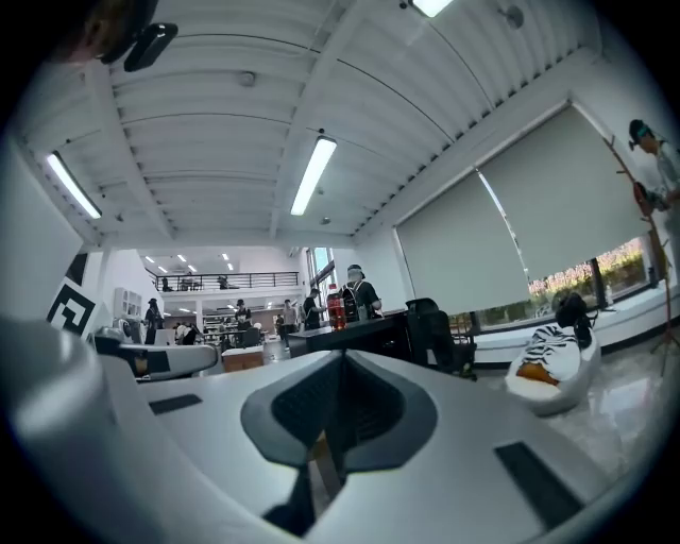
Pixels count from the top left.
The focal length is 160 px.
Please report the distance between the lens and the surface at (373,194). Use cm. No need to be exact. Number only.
255
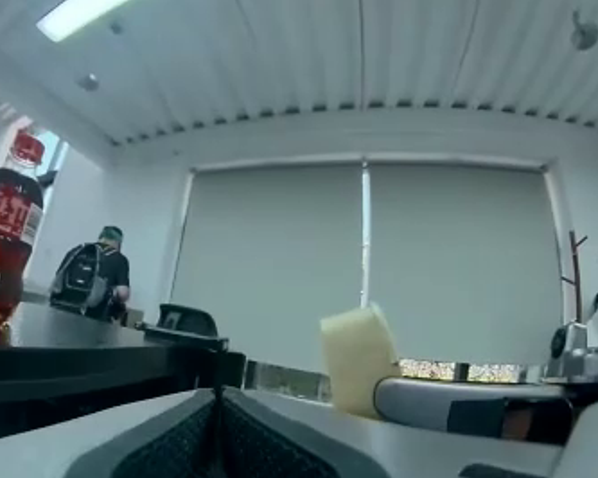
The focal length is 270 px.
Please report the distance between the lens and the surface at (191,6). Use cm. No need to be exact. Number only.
136
